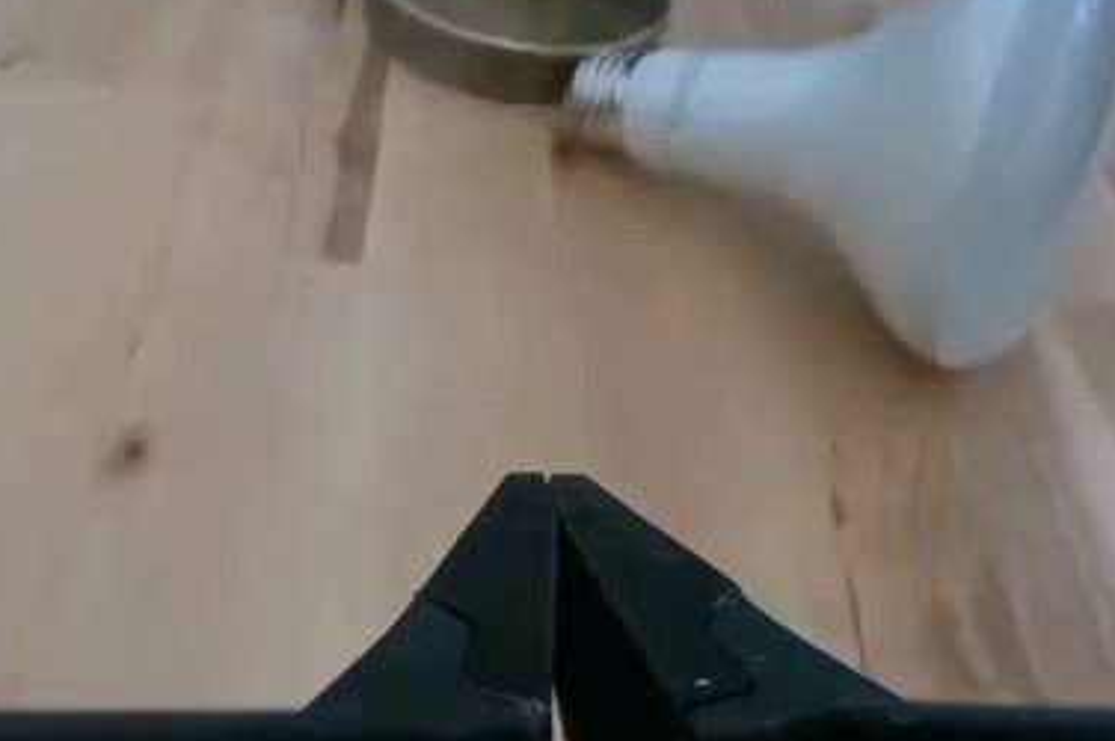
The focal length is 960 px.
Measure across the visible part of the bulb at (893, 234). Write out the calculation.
True span ~ 7.6 cm
Edge pixels: (839, 43), (928, 357)
Span in the image = sqrt((928 - 839)**2 + (357 - 43)**2) = 326 px
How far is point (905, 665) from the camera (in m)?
0.18
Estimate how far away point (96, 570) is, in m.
0.17
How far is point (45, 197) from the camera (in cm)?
23.1
